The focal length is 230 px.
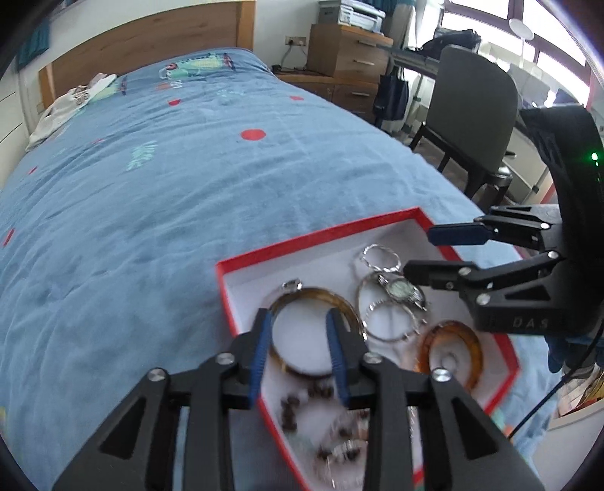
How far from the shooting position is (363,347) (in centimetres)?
8.5

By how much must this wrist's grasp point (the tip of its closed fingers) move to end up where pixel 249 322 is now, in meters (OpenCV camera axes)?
(-0.038, 0.017, 0.040)

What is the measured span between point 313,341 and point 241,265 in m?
0.079

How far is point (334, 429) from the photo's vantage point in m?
0.127

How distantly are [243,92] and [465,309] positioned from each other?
735 millimetres

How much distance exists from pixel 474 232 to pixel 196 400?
0.199 meters

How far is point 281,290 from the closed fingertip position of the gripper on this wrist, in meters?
0.057

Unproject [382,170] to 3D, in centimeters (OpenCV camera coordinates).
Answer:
(12.3, -12.3, 31.0)

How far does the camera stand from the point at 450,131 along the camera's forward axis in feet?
2.348

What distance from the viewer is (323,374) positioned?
148 millimetres

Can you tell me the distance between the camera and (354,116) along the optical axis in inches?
20.20

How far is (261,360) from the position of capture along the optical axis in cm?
8.2

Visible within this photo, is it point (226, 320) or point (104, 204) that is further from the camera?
point (104, 204)

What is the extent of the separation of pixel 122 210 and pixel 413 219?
1.120 ft

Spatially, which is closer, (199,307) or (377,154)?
(199,307)

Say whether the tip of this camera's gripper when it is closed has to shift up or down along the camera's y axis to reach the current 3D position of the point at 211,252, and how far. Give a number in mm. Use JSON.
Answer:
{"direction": "up", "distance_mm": 37}

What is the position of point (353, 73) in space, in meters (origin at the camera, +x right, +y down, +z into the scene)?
(0.379, -1.269, 1.224)

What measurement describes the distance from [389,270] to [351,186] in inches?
4.97

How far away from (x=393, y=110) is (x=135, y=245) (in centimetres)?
170.3

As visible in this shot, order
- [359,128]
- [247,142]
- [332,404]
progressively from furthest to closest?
[359,128] → [247,142] → [332,404]

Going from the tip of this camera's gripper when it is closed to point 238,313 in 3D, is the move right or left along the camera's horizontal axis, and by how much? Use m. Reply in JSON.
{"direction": "left", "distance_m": 0.047}

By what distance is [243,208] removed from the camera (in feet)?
0.787

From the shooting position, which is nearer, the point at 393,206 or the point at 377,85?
the point at 393,206

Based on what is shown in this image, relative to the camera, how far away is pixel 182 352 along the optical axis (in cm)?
14.5

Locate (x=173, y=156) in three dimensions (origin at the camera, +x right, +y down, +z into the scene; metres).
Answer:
(-0.198, -0.155, 0.303)

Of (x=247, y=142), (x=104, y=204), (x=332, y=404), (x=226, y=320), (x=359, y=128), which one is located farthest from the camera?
(x=359, y=128)

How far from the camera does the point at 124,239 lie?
0.651 feet
